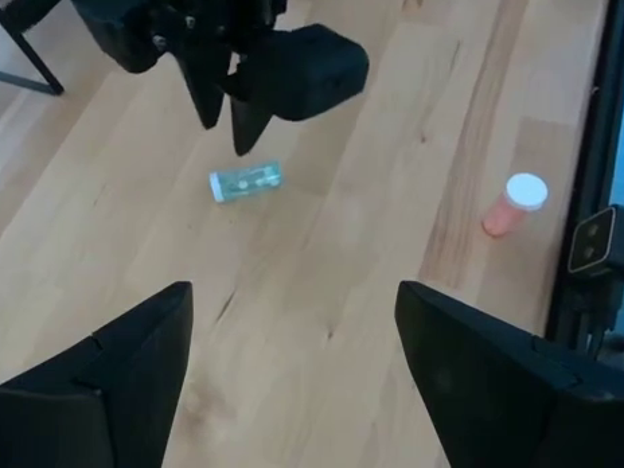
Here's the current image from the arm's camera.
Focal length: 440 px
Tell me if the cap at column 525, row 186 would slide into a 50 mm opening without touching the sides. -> yes
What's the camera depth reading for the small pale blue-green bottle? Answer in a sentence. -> The range from the camera to the small pale blue-green bottle is 407 mm.
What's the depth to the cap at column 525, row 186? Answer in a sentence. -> The cap at column 525, row 186 lies at roughly 305 mm from the camera.
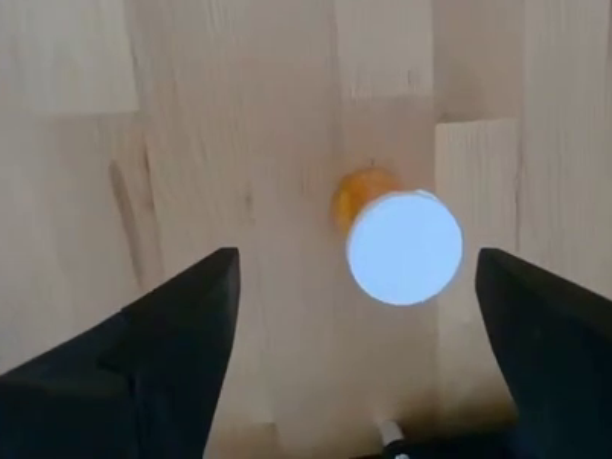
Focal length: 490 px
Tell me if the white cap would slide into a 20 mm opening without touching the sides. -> no
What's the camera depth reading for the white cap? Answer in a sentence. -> The range from the camera to the white cap is 185 mm.
